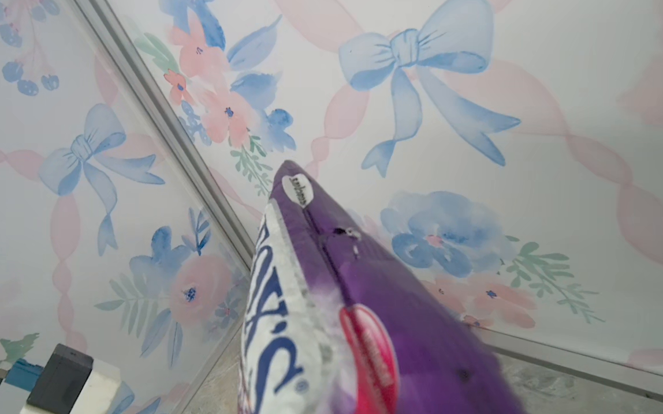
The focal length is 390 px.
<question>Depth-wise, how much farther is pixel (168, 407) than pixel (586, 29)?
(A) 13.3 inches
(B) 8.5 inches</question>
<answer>(A)</answer>
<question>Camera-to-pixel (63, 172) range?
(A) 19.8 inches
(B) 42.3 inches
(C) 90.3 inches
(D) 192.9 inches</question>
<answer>(A)</answer>
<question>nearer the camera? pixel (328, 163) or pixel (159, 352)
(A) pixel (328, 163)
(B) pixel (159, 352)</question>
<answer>(A)</answer>
